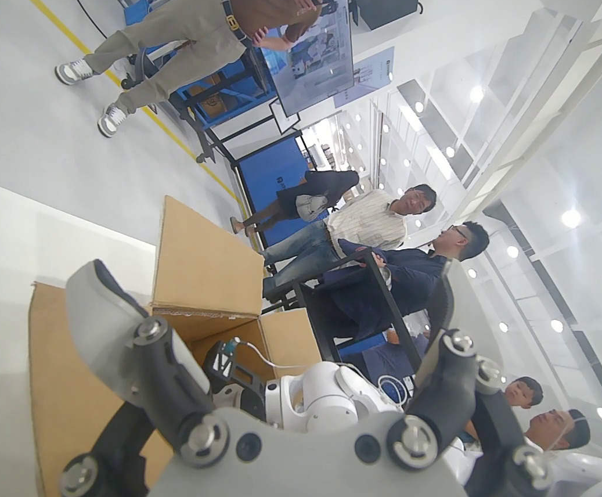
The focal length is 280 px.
(1) Depth to the box at (204, 266), please.
Solution: Along the camera's viewing axis, the box at (204, 266) is 0.36 m out.
(2) In this image, is the spot at pixel (286, 147) over 9 m away from the camera? (Y/N)
Solution: N.
(3) Estimate how far from the lens the spot at pixel (526, 321) is.
Solution: By my estimate, the spot at pixel (526, 321) is 5.40 m from the camera.
(4) Of the spot at pixel (398, 172) and the spot at pixel (7, 352), which lies nearer to the camera?
Solution: Between the spot at pixel (398, 172) and the spot at pixel (7, 352), the one closer to the camera is the spot at pixel (7, 352).
(5) what depth is the spot at pixel (492, 28) at
Solution: The estimated depth of the spot at pixel (492, 28) from the camera is 3.32 m.
(6) What distance separates the spot at pixel (323, 80) from the camera?
Solution: The spot at pixel (323, 80) lies at roughly 2.55 m from the camera.
(7) Guess how far the spot at pixel (43, 10) is from the lens.
Solution: The spot at pixel (43, 10) has a depth from the camera of 1.38 m.
